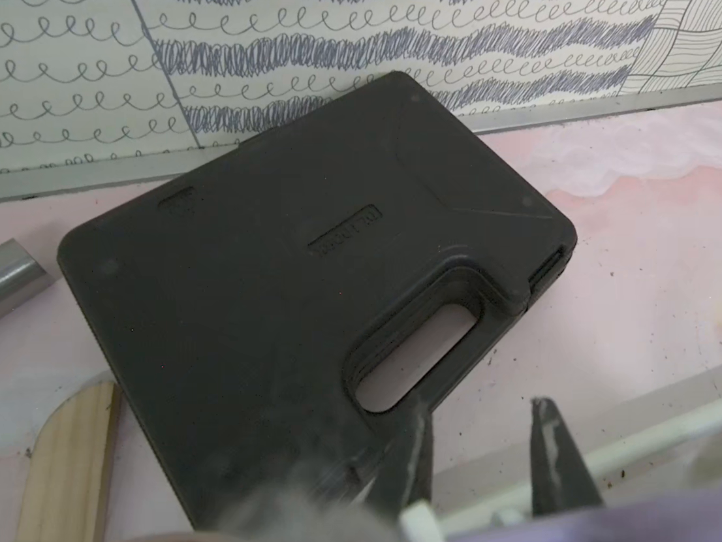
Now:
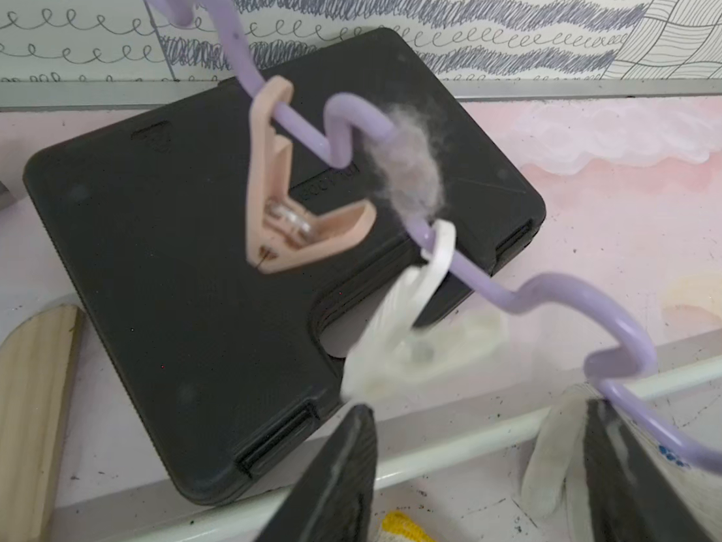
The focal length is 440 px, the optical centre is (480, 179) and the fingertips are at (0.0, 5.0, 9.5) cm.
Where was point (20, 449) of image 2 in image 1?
[60, 538]
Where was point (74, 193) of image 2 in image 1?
[104, 268]
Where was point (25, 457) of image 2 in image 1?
out of view
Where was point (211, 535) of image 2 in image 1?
out of view
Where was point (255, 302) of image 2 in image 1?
[285, 362]
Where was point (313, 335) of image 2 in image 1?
[347, 391]
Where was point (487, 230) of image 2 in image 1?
[517, 262]
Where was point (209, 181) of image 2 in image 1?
[234, 241]
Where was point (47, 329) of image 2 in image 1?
[85, 409]
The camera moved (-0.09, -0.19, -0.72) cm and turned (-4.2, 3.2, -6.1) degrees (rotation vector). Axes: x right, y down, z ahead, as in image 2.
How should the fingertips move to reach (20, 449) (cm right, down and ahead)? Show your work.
In image 1: (60, 538)
Lens distortion: small
Without the rotation = (60, 538) rotated by (4.2, -3.2, 6.1) degrees = (0, 459)
Disparity in x = 0 - 20 = -20 px
Pixels from centre = 0 - 480 = -480 px
Depth = (focal length * move right - pixels from centre * move ahead) / disparity = (440 * (-0.09) - (-480) * (-0.72)) / (-20) = (-39.6 - 345.6) / (-20) = -385.2 / (-20) = 19.3 cm
Right of the camera: about -20.2 cm
Down from the camera: about 11.1 cm
From the fingertips = (right, down, depth) - fingertips = (-20.2, 11.1, 19.3) - (0.0, 5.0, 9.5) = (-20.2, 6.1, 9.8) cm
Is that point where the fingertips would close? no
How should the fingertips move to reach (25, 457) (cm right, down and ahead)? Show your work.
In image 1: out of view, so can't triangulate
Depth by eye: about 20.1 cm
Right of the camera: about -20.9 cm
Down from the camera: about 11.9 cm
From the fingertips = (right, down, depth) - fingertips = (-20.9, 11.9, 20.1) - (0.0, 5.0, 9.5) = (-20.9, 6.9, 10.6) cm
Is that point where the fingertips would close? no
